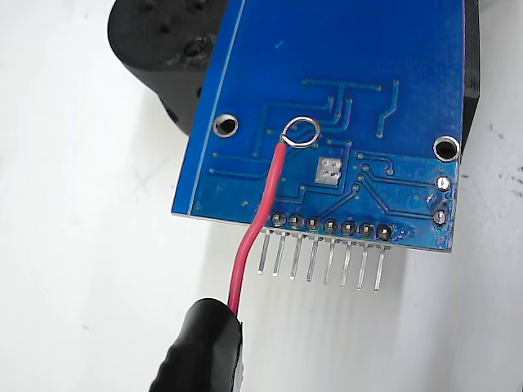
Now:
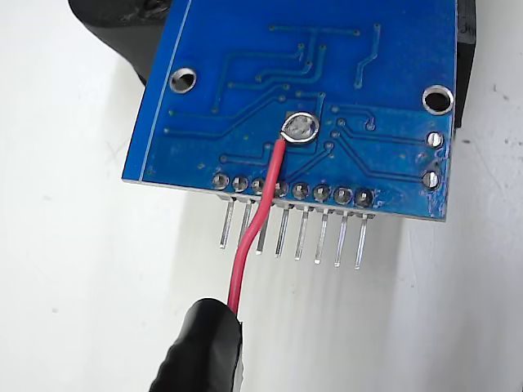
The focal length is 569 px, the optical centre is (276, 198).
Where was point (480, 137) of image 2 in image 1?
[477, 172]
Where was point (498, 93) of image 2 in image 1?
[495, 132]
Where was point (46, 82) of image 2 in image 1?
[73, 110]
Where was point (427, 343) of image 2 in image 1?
[429, 354]
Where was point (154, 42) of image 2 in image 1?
[191, 86]
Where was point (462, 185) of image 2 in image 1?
[461, 216]
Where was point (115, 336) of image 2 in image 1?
[145, 350]
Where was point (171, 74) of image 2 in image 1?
[214, 119]
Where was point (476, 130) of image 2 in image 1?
[474, 166]
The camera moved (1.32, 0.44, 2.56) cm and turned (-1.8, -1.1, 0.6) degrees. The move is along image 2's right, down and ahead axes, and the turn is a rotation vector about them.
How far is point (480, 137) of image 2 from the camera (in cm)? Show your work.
In image 1: (477, 172)
Lens distortion: too large to triangulate
Depth ~ 20.8 cm
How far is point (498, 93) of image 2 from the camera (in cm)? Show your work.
In image 1: (495, 132)
Lens distortion: too large to triangulate
Depth ~ 21.1 cm
